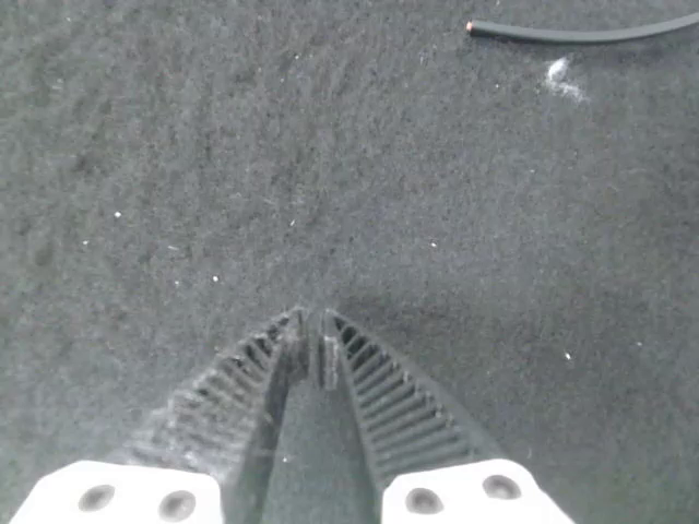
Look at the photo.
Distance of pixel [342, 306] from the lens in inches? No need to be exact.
5

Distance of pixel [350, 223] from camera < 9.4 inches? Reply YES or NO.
YES

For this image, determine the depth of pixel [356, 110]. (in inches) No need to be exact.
6

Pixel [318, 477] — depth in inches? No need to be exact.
5

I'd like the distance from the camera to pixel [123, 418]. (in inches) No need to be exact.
5

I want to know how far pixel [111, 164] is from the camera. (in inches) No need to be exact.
6

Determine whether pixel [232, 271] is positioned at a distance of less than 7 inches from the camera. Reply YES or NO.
YES

